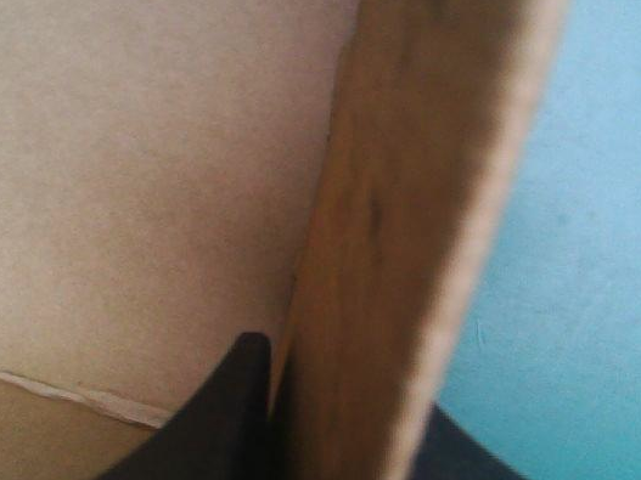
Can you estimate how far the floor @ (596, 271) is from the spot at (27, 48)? Around 15.5 centimetres.
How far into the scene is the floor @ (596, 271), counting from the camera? Around 16.2 centimetres.
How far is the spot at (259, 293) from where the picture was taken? Around 15.8 centimetres.
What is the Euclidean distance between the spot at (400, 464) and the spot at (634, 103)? Around 12.1 centimetres.
